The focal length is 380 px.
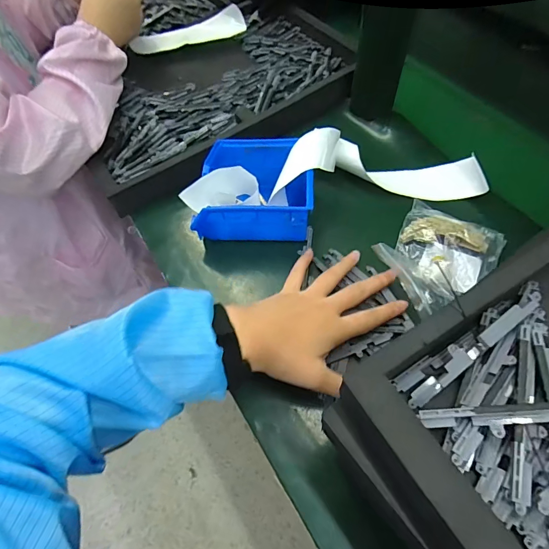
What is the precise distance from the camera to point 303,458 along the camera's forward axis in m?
0.348

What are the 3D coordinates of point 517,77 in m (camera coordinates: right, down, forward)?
(0.453, -0.368, 0.712)

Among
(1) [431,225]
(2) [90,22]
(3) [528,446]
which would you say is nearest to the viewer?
(3) [528,446]

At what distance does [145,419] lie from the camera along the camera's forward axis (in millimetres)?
254

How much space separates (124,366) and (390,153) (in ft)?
1.509

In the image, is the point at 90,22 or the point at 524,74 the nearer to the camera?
the point at 90,22

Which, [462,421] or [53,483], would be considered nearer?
[462,421]

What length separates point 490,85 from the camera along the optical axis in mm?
739

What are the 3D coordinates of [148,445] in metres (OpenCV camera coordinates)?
(-0.341, 0.461, 1.008)

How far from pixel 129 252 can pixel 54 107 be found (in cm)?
32.7

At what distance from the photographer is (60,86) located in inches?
18.41

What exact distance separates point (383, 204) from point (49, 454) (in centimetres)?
41.8

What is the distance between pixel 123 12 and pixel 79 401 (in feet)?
1.829

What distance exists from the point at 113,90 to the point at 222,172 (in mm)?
205

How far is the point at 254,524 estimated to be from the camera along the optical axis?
0.929 metres

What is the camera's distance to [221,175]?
1.484 ft

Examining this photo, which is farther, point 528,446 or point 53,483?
point 53,483

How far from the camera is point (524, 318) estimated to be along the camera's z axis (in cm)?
21.2

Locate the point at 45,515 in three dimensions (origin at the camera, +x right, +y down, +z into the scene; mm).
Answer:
(-122, 128, 198)

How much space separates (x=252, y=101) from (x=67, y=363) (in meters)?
0.455

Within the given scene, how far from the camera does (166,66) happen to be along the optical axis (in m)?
0.631

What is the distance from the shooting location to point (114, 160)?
512 millimetres

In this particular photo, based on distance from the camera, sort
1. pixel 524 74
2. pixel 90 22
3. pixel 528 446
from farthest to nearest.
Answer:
pixel 524 74
pixel 90 22
pixel 528 446
